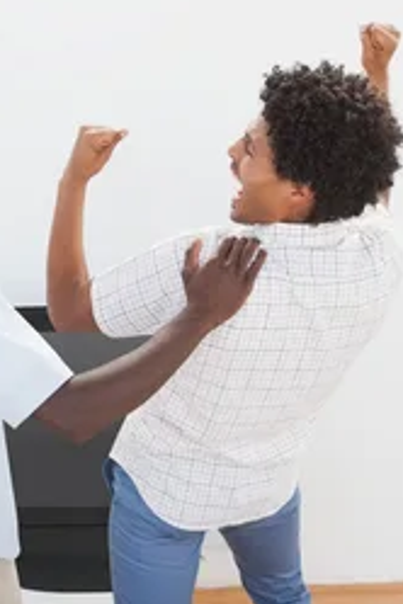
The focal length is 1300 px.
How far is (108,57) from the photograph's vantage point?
3046 millimetres

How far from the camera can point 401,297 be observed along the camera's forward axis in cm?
325

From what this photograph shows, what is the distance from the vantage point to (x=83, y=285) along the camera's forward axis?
6.38 feet

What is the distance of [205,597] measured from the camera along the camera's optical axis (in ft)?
10.8

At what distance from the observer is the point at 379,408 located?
331cm

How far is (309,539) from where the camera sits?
3362mm

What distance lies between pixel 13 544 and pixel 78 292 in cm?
40

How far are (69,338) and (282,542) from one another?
3.07ft

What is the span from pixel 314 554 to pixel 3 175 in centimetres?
125

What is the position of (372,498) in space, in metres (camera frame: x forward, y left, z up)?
(3.38, -0.44, -0.51)

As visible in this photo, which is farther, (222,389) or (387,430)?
(387,430)

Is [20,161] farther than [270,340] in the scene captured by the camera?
Yes

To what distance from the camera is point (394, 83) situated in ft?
10.2

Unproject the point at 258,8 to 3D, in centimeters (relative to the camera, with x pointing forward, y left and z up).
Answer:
(306, -13, 68)

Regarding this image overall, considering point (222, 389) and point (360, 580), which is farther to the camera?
point (360, 580)

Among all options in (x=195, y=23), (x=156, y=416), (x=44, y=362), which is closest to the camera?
(x=44, y=362)

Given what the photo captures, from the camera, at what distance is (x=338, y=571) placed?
3.39 metres

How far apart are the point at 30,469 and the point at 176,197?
2.42 ft

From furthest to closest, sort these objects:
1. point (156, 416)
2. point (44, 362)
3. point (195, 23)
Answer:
point (195, 23), point (156, 416), point (44, 362)

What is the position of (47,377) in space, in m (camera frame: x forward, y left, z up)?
(1.64, 0.20, -0.10)

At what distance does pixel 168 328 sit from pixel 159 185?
1458mm

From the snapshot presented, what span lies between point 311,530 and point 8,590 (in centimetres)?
149

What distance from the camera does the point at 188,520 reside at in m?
2.03
